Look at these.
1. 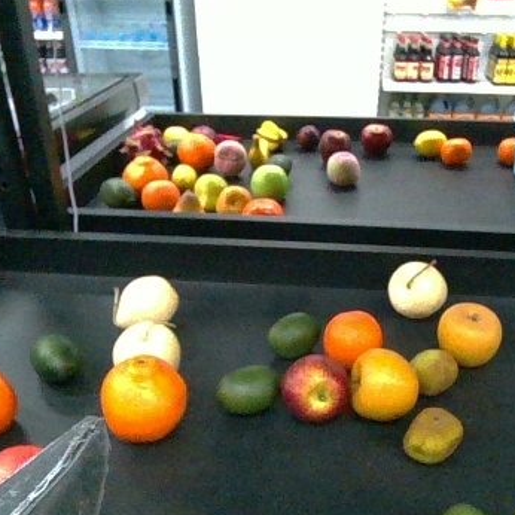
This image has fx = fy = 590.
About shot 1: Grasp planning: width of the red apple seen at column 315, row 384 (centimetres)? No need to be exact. 8
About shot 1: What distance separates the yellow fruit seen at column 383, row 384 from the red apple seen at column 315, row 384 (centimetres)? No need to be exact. 8
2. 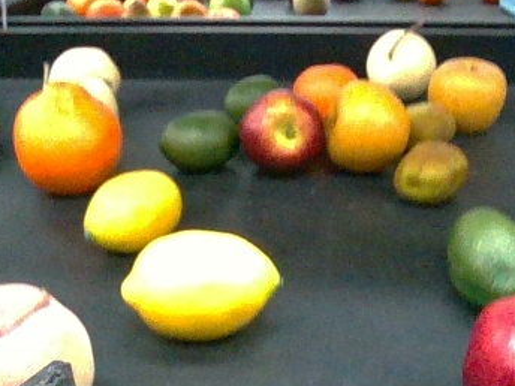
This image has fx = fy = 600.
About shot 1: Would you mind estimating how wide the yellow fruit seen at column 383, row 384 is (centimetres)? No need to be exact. 8
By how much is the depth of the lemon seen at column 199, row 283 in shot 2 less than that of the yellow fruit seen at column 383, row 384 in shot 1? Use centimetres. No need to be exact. 34
